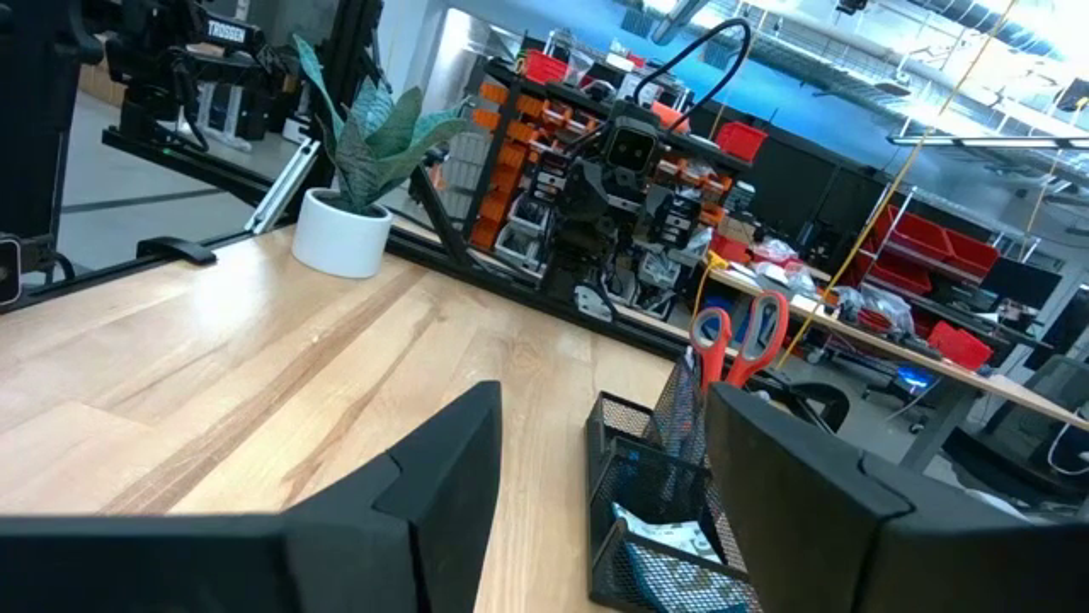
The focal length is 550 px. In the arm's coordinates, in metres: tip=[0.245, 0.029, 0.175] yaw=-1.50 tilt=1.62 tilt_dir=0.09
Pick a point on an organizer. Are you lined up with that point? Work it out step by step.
Organizer: at (659, 486)
Spot straight below the gripper: below the picture
Gap right in the picture ≈ 0.136 m
Gap up in the picture ≈ 0.247 m
Picture right, in the arm's axes = (cos(yaw), sin(yaw)) = (cos(-1.50), sin(-1.50)) = (0.071, -0.997)
Picture up, in the arm's axes = (-sin(yaw), cos(yaw)) = (0.997, 0.071)
Move = gap right × picture right + gap up × picture up = 0.136 × (0.071, -0.997) + 0.247 × (0.997, 0.071) = (0.256, -0.118) m
New position = tip + move = (0.245, 0.029) + (0.256, -0.118) = (0.501, -0.089) m
Distance to move = √(0.256² + (-0.118)²) = 0.282 m
Lined up (within 0.02 m)? 0.282 ≥ 0.02, so no
